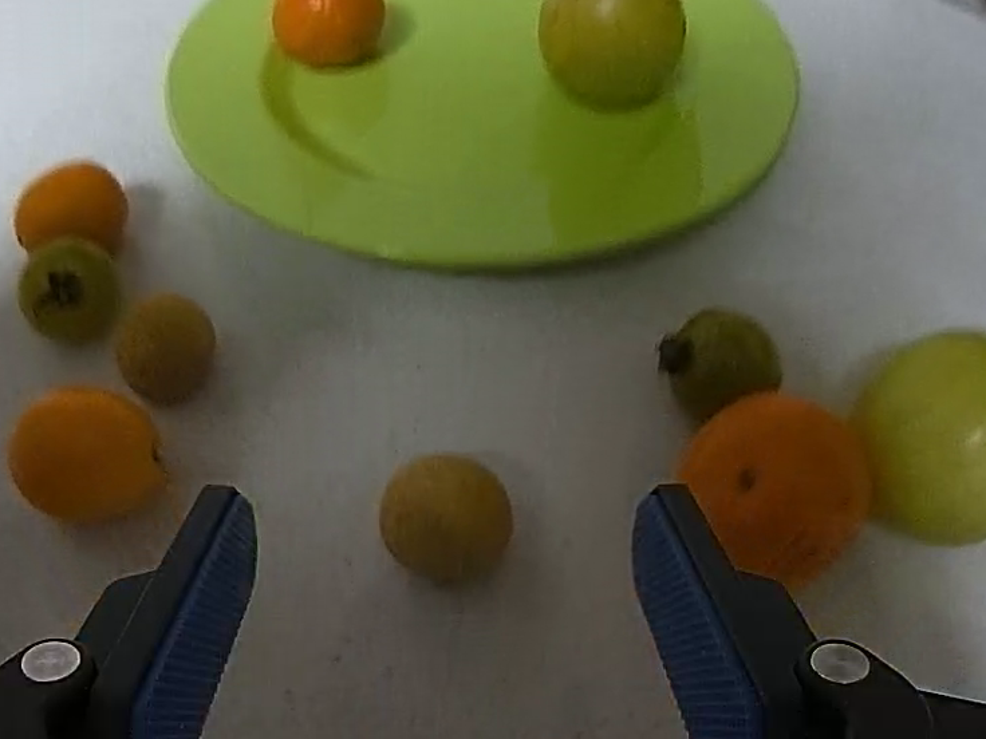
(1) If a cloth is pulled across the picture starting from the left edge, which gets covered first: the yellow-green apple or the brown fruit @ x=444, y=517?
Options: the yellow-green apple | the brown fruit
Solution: the brown fruit
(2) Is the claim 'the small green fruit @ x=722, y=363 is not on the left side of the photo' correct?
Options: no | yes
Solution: yes
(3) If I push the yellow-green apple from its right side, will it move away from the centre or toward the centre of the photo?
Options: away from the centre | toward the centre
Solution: toward the centre
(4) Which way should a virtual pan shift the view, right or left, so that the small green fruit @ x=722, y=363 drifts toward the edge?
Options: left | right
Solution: left
